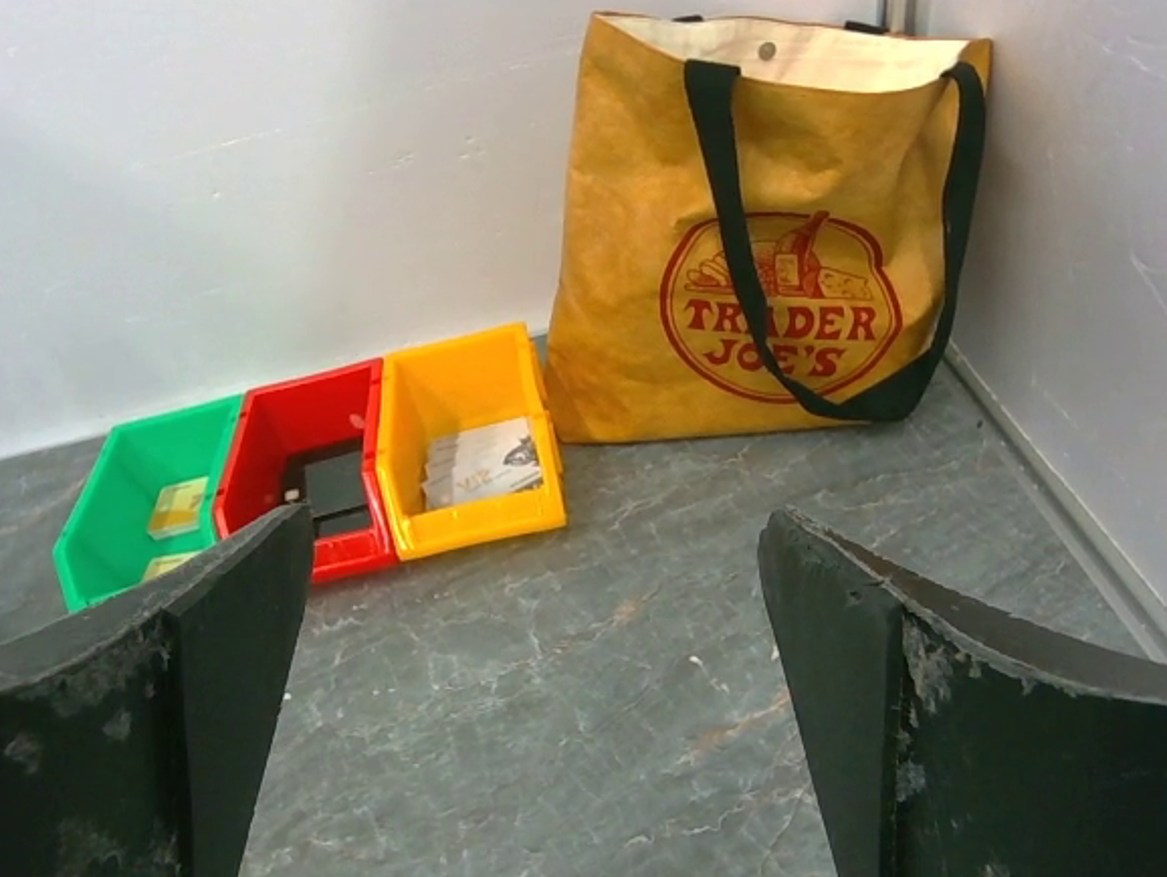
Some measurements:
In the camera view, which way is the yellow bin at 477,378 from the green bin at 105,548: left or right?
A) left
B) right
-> B) right
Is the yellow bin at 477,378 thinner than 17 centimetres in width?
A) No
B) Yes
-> B) Yes
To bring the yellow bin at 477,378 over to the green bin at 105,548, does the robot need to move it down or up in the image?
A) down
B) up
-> A) down
